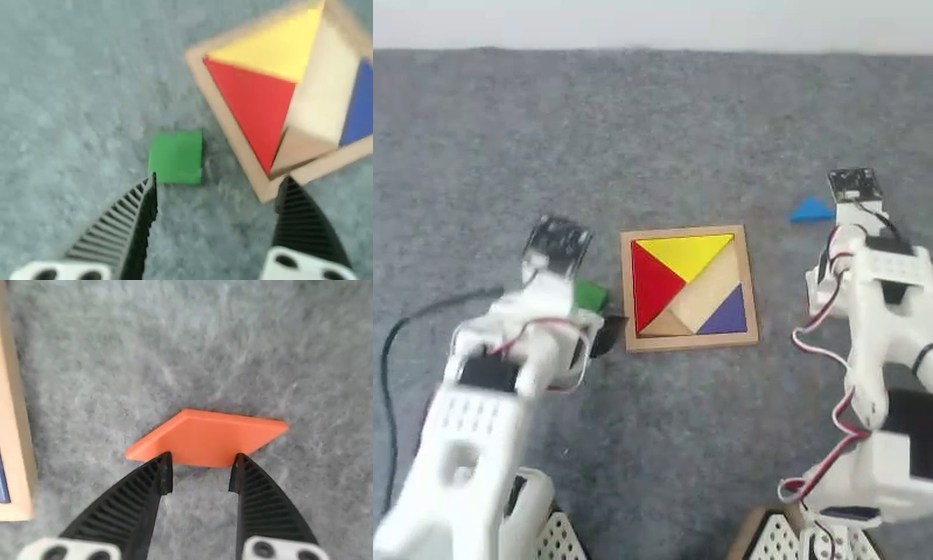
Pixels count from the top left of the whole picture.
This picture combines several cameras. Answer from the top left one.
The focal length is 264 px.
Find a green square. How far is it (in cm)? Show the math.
Position in the image: (176, 158)
Opposite edges: (149, 154), (203, 157)
Span in the image = sqrt((203 - 149)^2 + (157 - 154)^2) = 54 px
Actual span: about 3.4 cm
Depth = focal length * actual span / span in the image = 264 * 3.4 / 54 = 16.6 cm
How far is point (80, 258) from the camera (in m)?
0.078
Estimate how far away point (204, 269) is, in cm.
16.4
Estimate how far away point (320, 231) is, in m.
0.086
